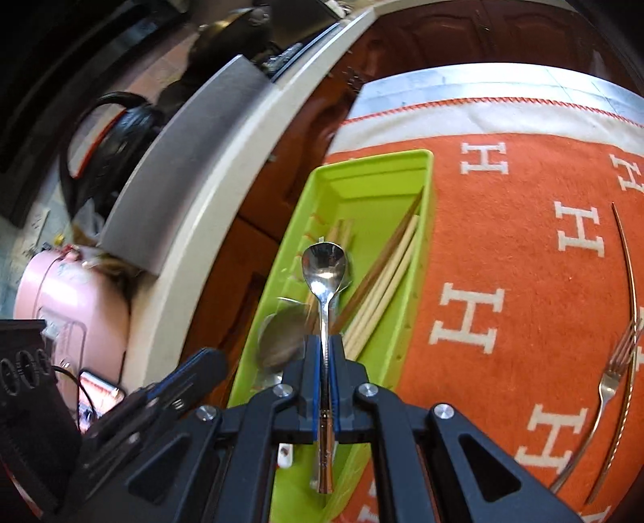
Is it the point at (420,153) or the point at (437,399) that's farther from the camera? Of the point at (420,153) and the point at (437,399), the camera is farther from the point at (420,153).
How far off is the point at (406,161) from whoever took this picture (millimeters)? Along the camera's viewing axis, the point at (406,161) is 173 mm out.
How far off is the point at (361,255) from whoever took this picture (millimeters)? Looking through the camera, the point at (361,255) is about 213 mm away.
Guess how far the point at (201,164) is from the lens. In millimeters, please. The point at (201,164) is at a depth of 267 mm.
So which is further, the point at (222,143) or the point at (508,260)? Looking at the point at (222,143) and the point at (508,260), the one further back is the point at (222,143).
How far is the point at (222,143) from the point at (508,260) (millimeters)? A straight line from the point at (222,143) to the point at (508,260) would be 350 mm long.
